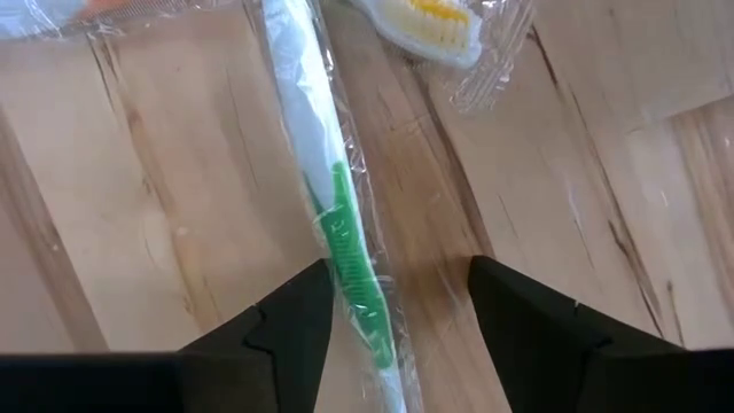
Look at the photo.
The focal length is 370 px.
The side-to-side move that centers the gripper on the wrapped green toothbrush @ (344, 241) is 1.8 cm left.
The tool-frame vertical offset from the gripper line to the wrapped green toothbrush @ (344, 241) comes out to 1.3 cm up.
